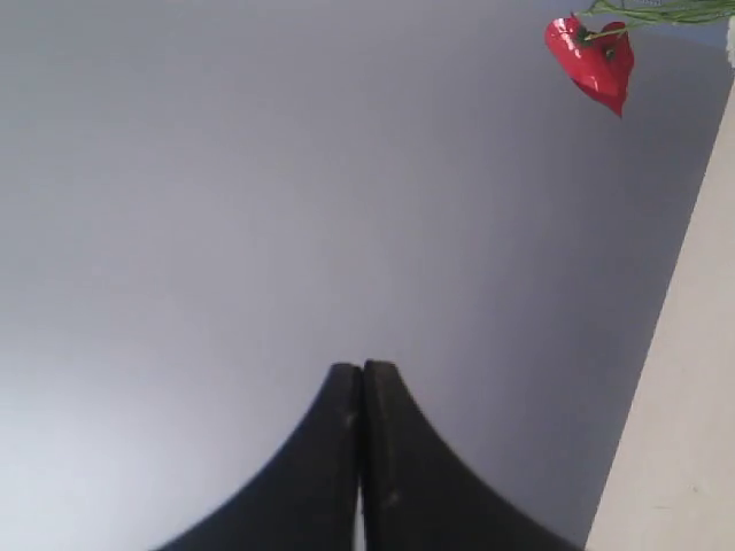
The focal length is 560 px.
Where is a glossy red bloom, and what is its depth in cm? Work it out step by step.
Location: (598, 63)
Endpoints: (550, 51), (630, 76)
Apparent size = sqrt((630 - 550)**2 + (76 - 51)**2) = 84 px
Real size ~ 9.4 cm
Distance from the camera = focal length * real size / apparent size = 560 * 9.4 / 84 = 62.7 cm
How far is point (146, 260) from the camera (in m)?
0.685
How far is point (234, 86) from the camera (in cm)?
69.6
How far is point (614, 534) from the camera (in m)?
0.586
